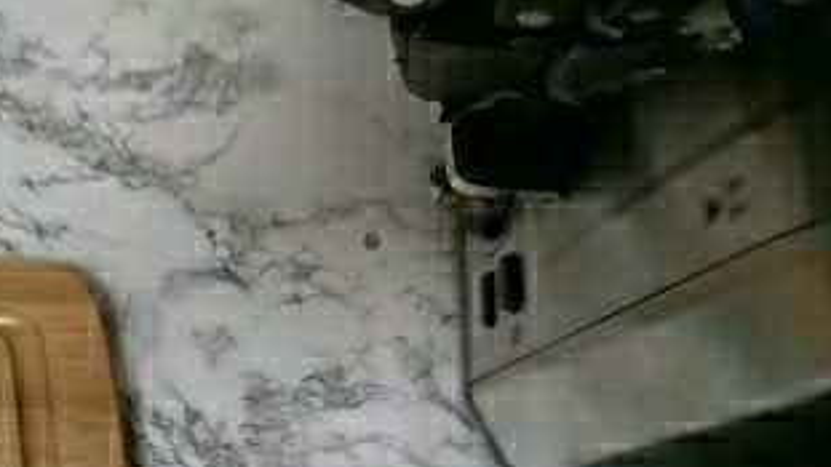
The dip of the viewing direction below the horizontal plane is 63 degrees.
